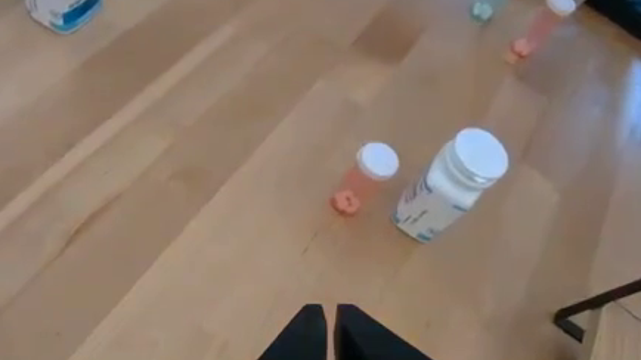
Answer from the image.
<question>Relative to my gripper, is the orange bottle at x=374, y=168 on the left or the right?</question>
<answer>Right</answer>
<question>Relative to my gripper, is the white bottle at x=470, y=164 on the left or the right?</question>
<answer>Right</answer>
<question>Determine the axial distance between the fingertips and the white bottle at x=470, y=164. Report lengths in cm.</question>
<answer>20.1cm</answer>
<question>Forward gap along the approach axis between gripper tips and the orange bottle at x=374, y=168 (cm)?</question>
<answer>20.8cm</answer>
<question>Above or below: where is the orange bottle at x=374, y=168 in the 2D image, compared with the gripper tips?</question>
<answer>Above</answer>
